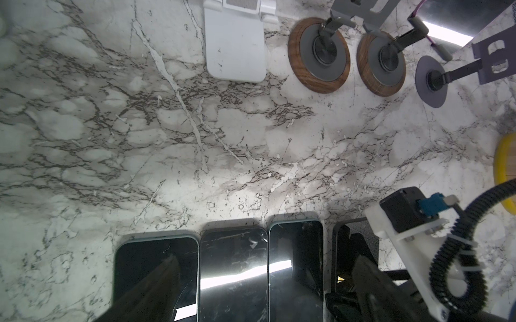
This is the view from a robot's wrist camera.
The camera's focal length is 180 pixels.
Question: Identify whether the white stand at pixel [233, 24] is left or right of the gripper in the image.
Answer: Left, judging by the image.

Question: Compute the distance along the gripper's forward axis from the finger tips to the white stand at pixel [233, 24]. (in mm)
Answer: Approx. 186 mm.

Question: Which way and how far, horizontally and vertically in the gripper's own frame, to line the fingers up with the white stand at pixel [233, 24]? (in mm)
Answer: It's 33 mm to the left and 130 mm up in the gripper's frame.

